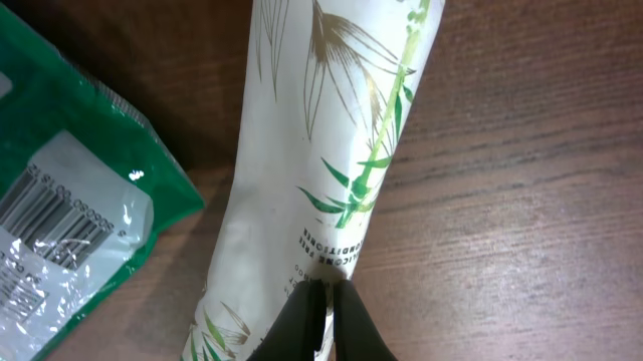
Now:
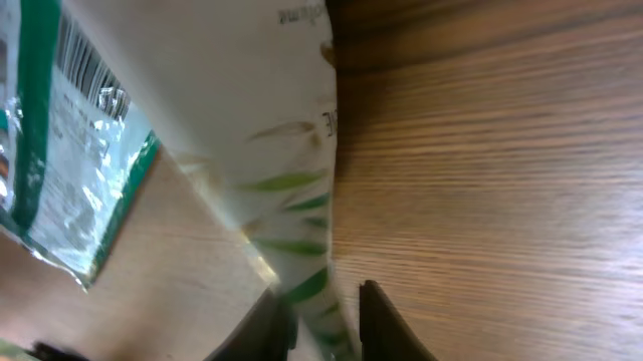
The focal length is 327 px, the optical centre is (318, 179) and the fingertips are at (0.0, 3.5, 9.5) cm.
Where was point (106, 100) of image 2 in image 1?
[63, 250]
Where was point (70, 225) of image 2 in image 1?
out of view
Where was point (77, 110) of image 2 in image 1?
[10, 261]
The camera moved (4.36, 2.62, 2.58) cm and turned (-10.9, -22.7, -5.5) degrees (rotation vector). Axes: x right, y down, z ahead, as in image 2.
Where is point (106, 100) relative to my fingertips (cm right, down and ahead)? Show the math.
Match in image 1: (63, 250)
Lens distortion: small
Corrected for the turn = (63, 250) rotated by (10.9, 22.7, 5.5) degrees = (229, 165)
Disparity in x = 229 - 106 = 123 px
Pixels from centre = 229 - 318 = -89 px
Depth = (focal length * move right - pixels from centre * move ahead) / disparity = (327 * 4.36 - (-89) * 2.58) / 123 = (1425.72 - (-229.62)) / 123 = 1655.34 / 123 = 13.5 cm
Right of the camera = (x - centre x) * depth / focal length = (106 - 318) * 13.5 / 327 = -8.8 cm
Down from the camera = (y - centre y) * depth / focal length = (100 - 179) * 13.5 / 327 = -3.3 cm
Offset = (right, down, depth) - fingertips = (-8.8, -3.3, 13.5) - (0.0, 3.5, 9.5) = (-8.8, -6.8, 4.0) cm
Between the fingers? no
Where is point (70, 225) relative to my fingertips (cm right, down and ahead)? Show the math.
Match in image 1: out of view, so can't triangulate
Depth by eye: about 21.9 cm
Right of the camera: about -16.8 cm
Down from the camera: about 3.1 cm
Offset = (right, down, depth) - fingertips = (-16.8, 3.1, 21.9) - (0.0, 3.5, 9.5) = (-16.8, -0.4, 12.4) cm
Between the fingers? no
